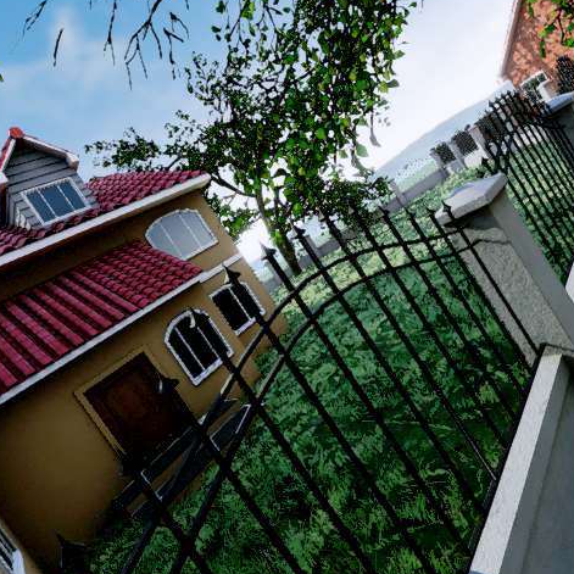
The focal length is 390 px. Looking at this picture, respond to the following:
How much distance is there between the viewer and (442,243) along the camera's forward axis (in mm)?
12000

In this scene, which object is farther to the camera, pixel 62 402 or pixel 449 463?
pixel 62 402

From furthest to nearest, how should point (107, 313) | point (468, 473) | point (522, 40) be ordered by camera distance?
point (522, 40), point (107, 313), point (468, 473)

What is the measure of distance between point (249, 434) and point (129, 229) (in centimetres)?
745

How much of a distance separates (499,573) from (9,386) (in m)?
8.38

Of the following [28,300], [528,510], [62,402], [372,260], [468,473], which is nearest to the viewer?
[528,510]

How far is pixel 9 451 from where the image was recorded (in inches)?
284

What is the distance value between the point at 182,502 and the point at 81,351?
367 cm

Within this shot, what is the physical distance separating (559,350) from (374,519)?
2.35 m

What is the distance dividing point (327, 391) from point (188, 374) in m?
3.90

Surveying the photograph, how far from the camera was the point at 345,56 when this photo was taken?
3.52 m

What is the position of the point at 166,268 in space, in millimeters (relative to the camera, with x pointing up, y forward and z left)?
(511, 10365, 3250)

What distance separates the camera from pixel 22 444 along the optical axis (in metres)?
7.35

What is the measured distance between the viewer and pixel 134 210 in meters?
11.6

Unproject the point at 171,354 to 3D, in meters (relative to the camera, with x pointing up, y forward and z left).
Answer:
(-1.60, 9.45, 2.82)

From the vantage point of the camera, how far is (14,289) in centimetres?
973

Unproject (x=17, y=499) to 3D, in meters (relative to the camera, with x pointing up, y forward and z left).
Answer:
(-3.83, 7.10, 4.90)

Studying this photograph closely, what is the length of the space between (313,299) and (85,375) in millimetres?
9972

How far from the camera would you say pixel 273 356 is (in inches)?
470

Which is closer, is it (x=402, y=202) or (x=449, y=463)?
(x=449, y=463)

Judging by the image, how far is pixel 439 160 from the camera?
29.0m

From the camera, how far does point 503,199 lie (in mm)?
2872

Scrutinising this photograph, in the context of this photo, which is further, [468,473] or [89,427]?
[89,427]
